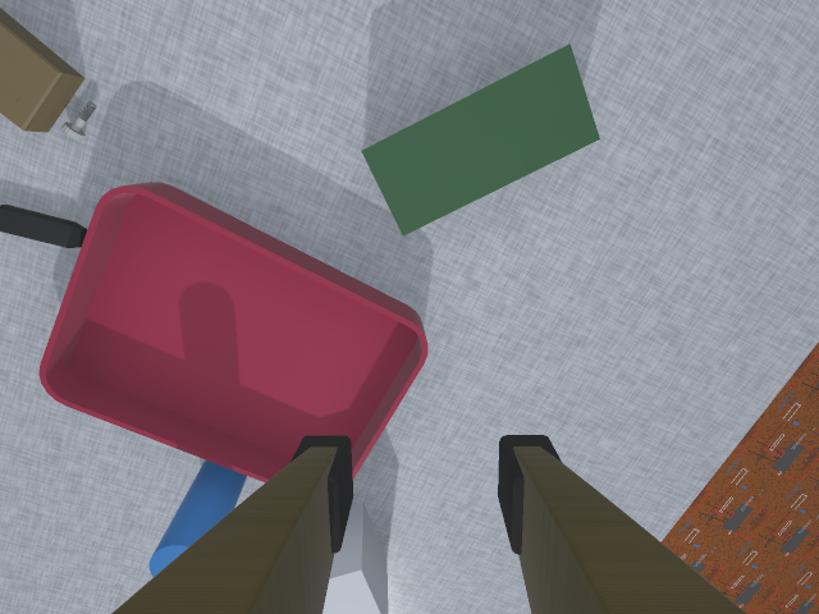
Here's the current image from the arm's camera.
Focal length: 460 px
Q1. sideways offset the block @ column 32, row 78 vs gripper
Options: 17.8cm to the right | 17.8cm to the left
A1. 17.8cm to the left

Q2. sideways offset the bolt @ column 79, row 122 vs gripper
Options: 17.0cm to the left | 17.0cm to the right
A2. 17.0cm to the left

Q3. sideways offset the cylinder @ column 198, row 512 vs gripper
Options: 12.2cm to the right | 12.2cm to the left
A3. 12.2cm to the left

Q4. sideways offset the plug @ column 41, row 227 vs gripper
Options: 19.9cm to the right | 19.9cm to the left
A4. 19.9cm to the left

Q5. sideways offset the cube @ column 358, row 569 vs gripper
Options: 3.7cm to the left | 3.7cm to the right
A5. 3.7cm to the left

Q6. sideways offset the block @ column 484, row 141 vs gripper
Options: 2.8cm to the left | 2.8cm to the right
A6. 2.8cm to the right

